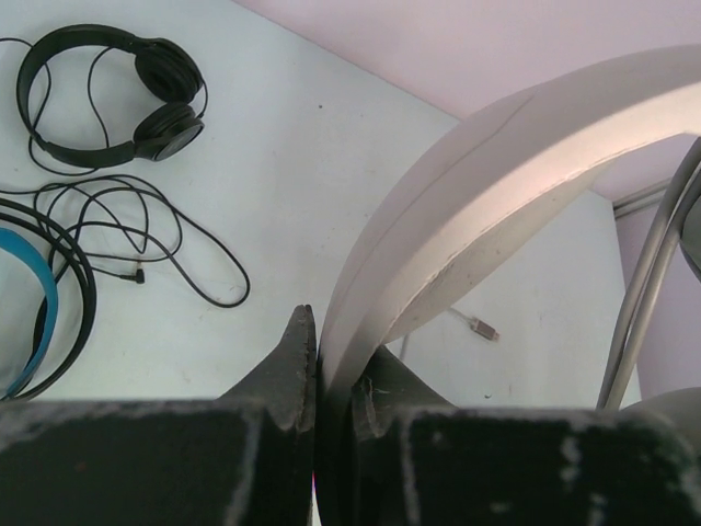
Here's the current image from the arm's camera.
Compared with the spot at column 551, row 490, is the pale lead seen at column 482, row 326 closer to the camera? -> No.
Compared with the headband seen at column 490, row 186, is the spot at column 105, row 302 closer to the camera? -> No.
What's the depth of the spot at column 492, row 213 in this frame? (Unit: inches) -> I'd say 3.1 in.
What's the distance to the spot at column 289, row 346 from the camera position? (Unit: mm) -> Somewhere near 107 mm.
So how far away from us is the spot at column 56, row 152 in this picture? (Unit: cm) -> It's about 43.4 cm away.
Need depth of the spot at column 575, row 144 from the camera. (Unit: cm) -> 7.5 cm, roughly.
